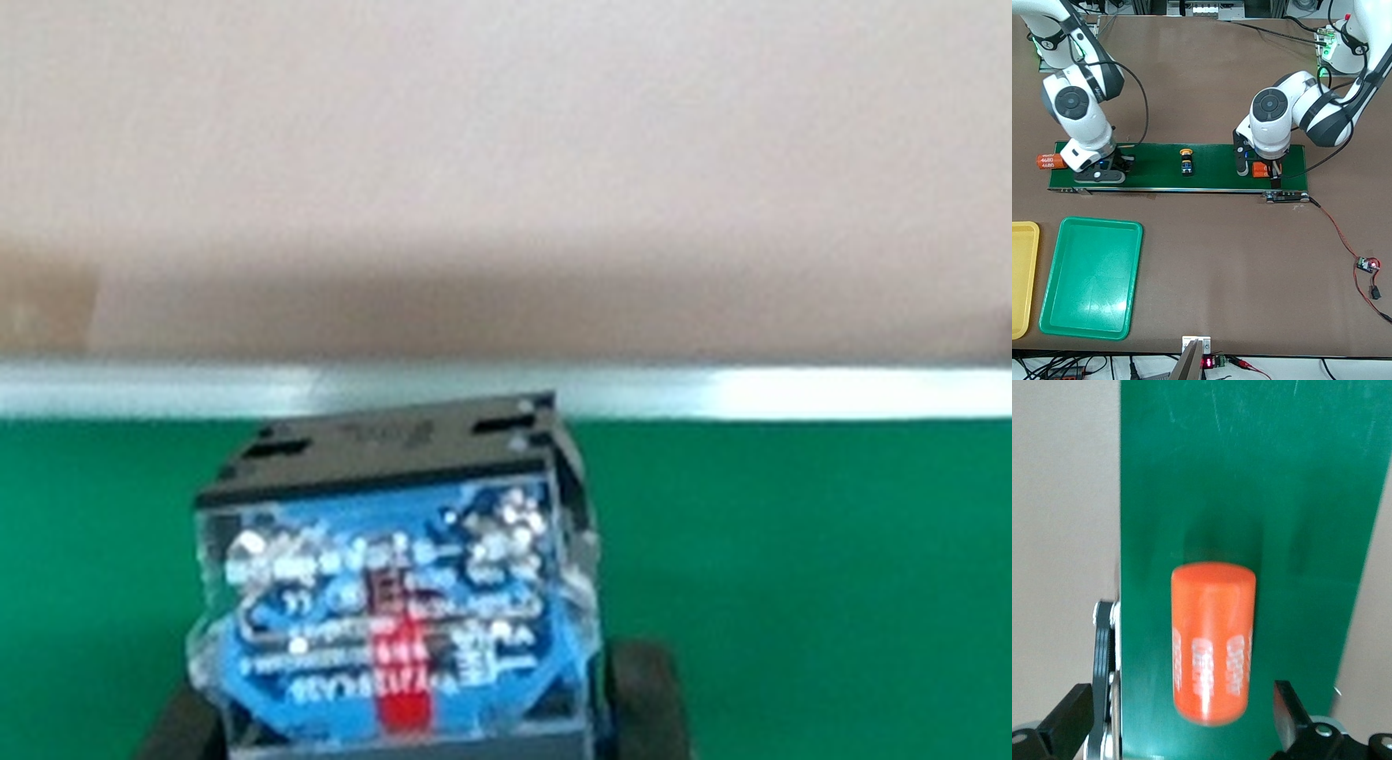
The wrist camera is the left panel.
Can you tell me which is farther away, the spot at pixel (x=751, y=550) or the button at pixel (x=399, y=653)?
spot at pixel (x=751, y=550)
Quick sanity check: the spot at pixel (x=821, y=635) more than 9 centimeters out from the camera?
Yep.
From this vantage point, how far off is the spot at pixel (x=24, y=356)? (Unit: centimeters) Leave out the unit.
27.4
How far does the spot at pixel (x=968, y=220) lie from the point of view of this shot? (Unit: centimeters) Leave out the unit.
26.3
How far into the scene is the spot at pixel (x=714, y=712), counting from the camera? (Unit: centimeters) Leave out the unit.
21.0
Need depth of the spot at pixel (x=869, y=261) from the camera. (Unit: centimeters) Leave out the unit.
26.6
